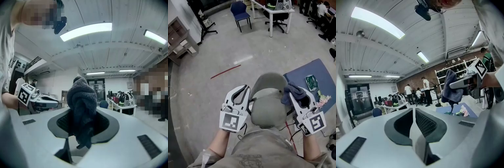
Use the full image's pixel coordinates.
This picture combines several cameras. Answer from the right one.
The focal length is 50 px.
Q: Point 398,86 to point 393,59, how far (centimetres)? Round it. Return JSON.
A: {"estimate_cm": 389}
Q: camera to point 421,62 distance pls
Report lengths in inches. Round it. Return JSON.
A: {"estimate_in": 141}
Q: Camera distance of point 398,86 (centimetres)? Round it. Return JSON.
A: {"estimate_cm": 551}
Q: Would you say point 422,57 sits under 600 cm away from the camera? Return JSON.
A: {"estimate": true}
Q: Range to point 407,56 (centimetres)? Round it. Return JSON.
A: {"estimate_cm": 234}
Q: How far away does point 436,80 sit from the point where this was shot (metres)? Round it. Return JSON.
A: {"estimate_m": 3.76}
